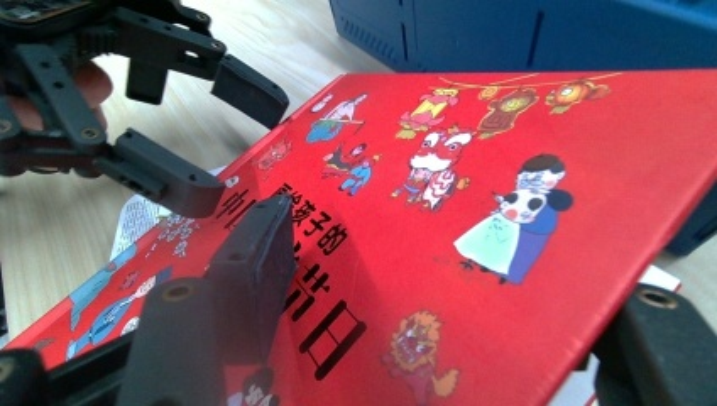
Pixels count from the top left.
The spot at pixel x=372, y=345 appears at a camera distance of 67 millimeters.
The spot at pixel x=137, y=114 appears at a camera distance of 281 millimeters.
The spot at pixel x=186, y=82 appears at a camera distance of 291 millimeters.
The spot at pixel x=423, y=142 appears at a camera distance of 101 millimeters.
